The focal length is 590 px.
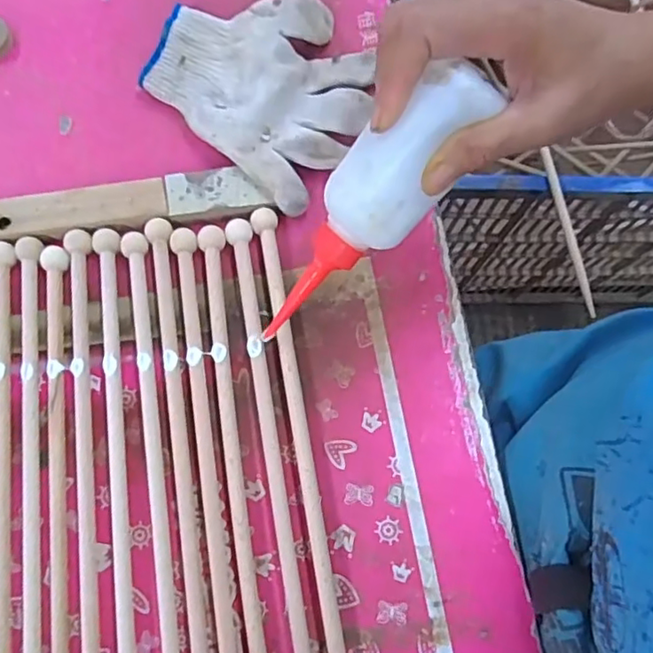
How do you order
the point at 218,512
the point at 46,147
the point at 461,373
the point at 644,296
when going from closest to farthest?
the point at 218,512 → the point at 461,373 → the point at 46,147 → the point at 644,296

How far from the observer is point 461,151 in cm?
31.1

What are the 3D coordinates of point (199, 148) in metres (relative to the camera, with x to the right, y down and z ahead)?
(-0.093, -0.126, 0.434)

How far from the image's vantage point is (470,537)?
36.7 centimetres

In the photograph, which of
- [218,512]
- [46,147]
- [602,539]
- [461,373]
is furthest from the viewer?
[46,147]

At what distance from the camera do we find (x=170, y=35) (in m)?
0.45

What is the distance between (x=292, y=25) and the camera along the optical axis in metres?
0.44

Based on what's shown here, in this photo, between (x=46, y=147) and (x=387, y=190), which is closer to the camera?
(x=387, y=190)

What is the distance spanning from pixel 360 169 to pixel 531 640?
0.965ft

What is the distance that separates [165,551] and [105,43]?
37.8 centimetres

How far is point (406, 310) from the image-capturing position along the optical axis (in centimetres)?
41.1

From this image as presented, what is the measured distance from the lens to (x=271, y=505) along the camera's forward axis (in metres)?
0.37

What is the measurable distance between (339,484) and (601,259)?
0.73m

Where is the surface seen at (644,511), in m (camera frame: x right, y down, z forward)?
(0.132, 0.078, 0.248)

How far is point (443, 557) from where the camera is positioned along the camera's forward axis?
36.3 centimetres

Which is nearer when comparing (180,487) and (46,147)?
(180,487)

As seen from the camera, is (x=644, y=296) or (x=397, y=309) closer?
(x=397, y=309)

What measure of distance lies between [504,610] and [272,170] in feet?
1.06

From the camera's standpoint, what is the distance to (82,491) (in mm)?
362

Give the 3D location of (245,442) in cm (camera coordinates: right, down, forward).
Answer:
(-5.4, 7.7, 37.8)

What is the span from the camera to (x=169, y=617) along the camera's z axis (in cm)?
34.1

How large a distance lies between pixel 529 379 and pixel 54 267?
33.7 cm

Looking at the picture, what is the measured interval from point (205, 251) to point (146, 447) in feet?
0.45
